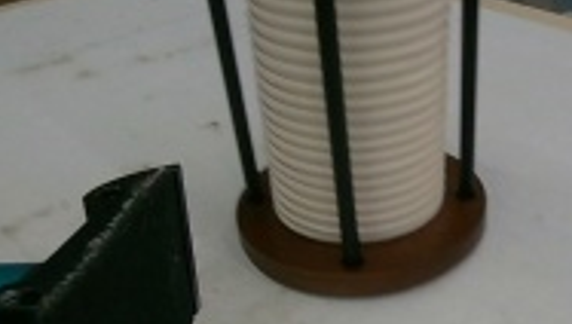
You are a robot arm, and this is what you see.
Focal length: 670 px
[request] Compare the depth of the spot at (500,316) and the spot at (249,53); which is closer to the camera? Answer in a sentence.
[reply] Comparing the spot at (500,316) with the spot at (249,53), the nearer to the camera is the spot at (500,316).
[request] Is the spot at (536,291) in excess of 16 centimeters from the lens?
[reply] Yes
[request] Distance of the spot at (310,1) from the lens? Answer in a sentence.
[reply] The depth of the spot at (310,1) is 21.2 centimeters.
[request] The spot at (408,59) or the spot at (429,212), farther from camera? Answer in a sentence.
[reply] Of the spot at (408,59) and the spot at (429,212), the more remote from the camera is the spot at (429,212).
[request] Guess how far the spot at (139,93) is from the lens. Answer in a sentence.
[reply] The spot at (139,93) lies at roughly 43.4 centimeters from the camera.
